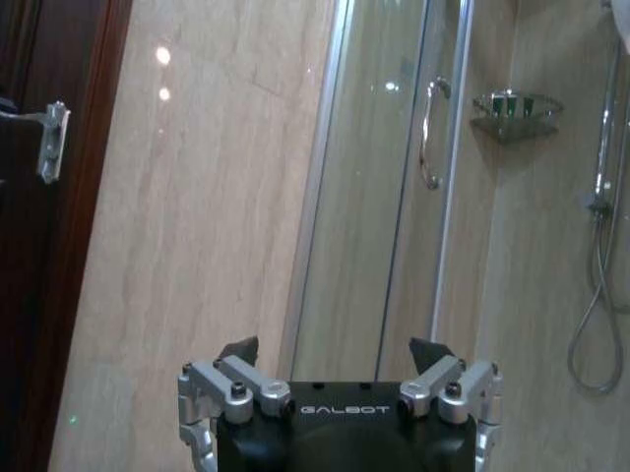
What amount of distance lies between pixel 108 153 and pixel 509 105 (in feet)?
4.442

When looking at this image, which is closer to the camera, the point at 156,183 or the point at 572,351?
the point at 156,183

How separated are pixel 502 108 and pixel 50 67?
1447mm

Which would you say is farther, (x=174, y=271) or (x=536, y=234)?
(x=536, y=234)

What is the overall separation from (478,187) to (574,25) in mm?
538

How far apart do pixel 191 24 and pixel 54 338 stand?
62.4 centimetres

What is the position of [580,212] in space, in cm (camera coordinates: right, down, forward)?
(87.5, -7.1, 106.5)

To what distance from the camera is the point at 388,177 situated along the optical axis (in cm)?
66.5

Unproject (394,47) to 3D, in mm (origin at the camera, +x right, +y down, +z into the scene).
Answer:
(173, -331, 727)

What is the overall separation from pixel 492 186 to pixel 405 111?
88.9 centimetres

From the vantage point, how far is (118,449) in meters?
0.756

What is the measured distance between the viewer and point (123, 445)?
2.497ft

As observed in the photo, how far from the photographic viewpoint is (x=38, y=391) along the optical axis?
0.679 metres

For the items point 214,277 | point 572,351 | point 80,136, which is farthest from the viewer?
point 572,351

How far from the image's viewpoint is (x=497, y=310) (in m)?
1.261

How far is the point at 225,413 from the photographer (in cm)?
12.9

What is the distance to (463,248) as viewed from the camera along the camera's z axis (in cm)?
127.0

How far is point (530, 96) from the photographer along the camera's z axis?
1.220 metres

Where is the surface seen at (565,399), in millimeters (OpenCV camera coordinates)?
(788, 379, 1017)

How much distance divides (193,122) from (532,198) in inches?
47.40

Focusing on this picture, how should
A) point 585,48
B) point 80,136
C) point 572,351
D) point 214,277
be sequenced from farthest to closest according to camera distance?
point 585,48 → point 572,351 → point 214,277 → point 80,136

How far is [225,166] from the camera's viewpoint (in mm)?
840

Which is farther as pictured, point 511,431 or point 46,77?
point 511,431
